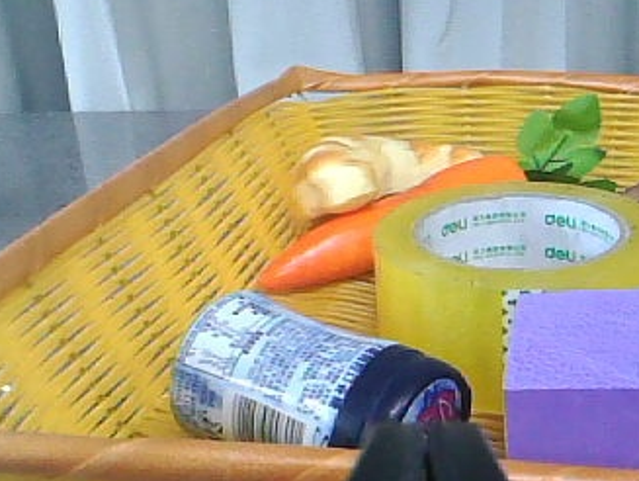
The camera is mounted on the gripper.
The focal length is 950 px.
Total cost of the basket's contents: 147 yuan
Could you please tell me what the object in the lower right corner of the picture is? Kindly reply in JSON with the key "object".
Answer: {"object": "purple block"}
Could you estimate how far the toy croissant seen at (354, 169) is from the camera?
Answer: The camera sees the toy croissant seen at (354, 169) at a depth of 0.442 metres.
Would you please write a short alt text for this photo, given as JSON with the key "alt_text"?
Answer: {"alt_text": "A yellow woven basket holding several assorted items, seen up close in front of a pale curtain."}
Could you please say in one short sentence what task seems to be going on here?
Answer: A gripper seems to be reaching towards a basket of assorted items, perhaps to pick one up or put one in.
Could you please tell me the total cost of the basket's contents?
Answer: 147 yuan
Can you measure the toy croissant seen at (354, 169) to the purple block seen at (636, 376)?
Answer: The purple block seen at (636, 376) lies at a distance from the toy croissant seen at (354, 169) of about 0.239 metres.
